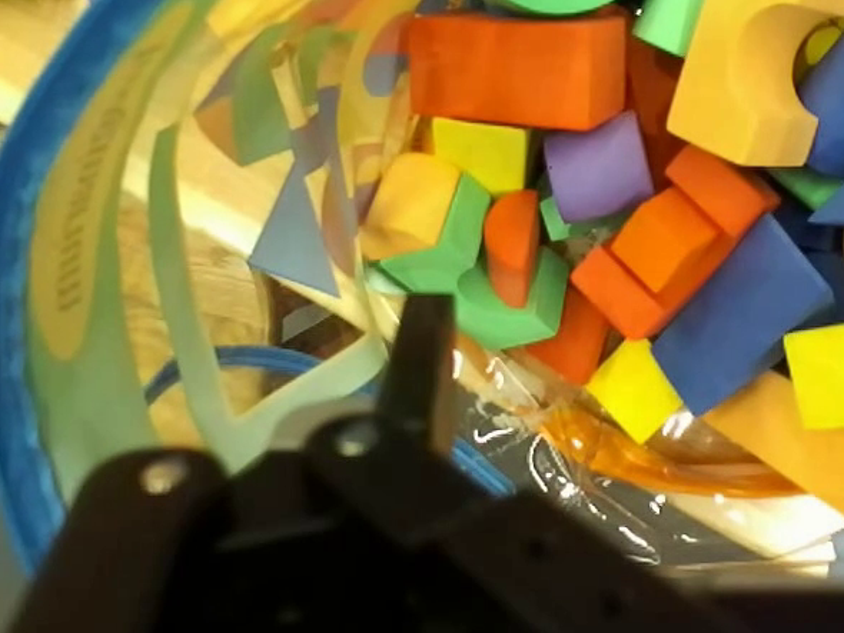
(1) quick one: in the image, would the small orange block at pixel (504,70) go down or up to get to the wide blue block at pixel (764,292)?
Solution: down
(2) When the wide blue block at pixel (764,292) is moved to the small orange block at pixel (504,70), does it go right or left in the photo?
Solution: left
(3) Given a 3 cm finger opening, is the wide blue block at pixel (764,292) too wide? Answer yes or no.
Solution: yes
(4) If the fingers spread to 8 cm, is the small orange block at pixel (504,70) too wide for them? Answer yes or no.
Solution: no
